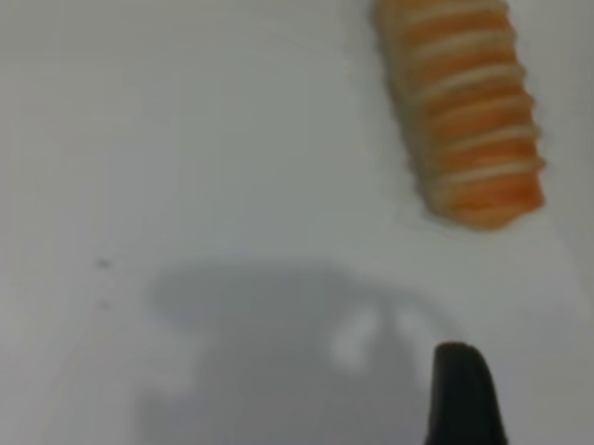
Work out how far the bread is from the camera's viewpoint. (in meters) Leave out the unit. -> 0.362
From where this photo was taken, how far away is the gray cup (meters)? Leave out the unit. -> not in this picture
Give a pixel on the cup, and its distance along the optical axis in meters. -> not in the image
